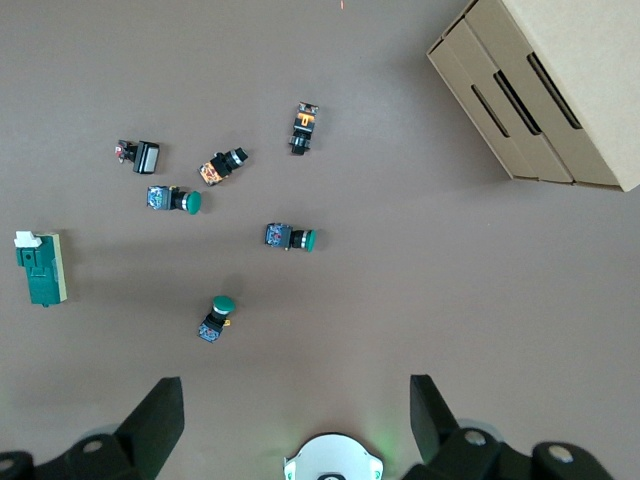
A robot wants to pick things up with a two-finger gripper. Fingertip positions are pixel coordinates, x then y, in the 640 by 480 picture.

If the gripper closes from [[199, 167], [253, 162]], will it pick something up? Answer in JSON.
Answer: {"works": true}

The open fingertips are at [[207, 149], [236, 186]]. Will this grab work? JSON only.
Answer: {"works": true}

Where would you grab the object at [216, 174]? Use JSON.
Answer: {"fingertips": [[215, 150], [237, 178]]}

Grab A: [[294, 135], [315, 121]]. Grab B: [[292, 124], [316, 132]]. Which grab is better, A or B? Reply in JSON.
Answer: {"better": "B", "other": "too_narrow"}

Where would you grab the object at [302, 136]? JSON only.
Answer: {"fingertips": [[289, 127], [318, 135]]}

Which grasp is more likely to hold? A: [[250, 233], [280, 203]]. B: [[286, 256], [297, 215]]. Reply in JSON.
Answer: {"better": "B", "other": "misses"}

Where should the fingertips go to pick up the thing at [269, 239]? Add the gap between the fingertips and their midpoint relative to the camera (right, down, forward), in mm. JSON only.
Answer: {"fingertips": [[289, 251], [293, 219]], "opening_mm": 56, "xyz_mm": [-51, -10, 647]}

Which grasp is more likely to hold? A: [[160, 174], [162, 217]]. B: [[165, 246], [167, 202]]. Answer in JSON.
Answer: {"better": "A", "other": "finger_hits_object"}

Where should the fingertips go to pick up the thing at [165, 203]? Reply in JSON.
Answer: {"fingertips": [[176, 214], [178, 181]]}

